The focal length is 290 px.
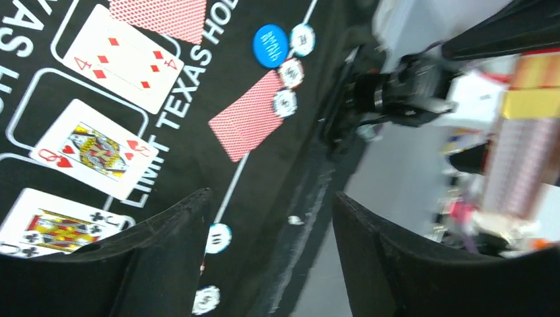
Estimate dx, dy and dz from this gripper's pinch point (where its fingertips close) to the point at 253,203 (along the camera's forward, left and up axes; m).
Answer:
(0.240, 0.027, -0.039)

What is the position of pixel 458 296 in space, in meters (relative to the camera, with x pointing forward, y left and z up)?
(0.052, -0.034, -0.025)

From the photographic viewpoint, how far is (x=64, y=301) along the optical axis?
0.166 feet

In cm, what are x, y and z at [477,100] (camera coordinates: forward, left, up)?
(33.8, -24.3, 7.3)

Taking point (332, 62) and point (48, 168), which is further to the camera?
point (332, 62)

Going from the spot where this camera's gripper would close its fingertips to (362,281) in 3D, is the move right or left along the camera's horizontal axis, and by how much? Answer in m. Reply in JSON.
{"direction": "right", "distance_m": 0.032}

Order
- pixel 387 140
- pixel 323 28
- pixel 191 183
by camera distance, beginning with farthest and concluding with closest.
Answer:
pixel 387 140 > pixel 323 28 > pixel 191 183

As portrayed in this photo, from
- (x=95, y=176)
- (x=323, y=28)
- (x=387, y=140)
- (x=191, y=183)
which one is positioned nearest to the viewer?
(x=95, y=176)

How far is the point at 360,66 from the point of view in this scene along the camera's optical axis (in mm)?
458

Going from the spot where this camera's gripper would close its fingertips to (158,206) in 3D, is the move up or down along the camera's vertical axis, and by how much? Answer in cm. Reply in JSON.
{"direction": "down", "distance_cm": 3.2}

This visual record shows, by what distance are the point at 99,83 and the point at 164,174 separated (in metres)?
0.107

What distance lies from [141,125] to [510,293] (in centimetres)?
30.4

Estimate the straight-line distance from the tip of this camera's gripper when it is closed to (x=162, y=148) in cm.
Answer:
19.6

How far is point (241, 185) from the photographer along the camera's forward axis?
0.373m

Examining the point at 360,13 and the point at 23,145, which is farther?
the point at 360,13

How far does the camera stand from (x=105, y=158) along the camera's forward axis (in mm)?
273

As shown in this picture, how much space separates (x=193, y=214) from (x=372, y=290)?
0.072 m

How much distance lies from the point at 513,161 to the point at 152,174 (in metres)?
0.295

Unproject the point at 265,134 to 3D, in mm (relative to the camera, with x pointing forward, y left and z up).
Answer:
(380, 12, 36)

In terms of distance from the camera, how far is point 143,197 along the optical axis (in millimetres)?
302

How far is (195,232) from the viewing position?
12.0 cm

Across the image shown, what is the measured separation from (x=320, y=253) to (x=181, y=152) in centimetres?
30.9

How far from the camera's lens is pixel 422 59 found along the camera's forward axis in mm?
349

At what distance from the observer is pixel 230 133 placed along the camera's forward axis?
34.8 centimetres

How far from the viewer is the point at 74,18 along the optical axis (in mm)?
239

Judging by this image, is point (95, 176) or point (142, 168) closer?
point (95, 176)

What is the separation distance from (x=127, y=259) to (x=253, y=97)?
0.310m
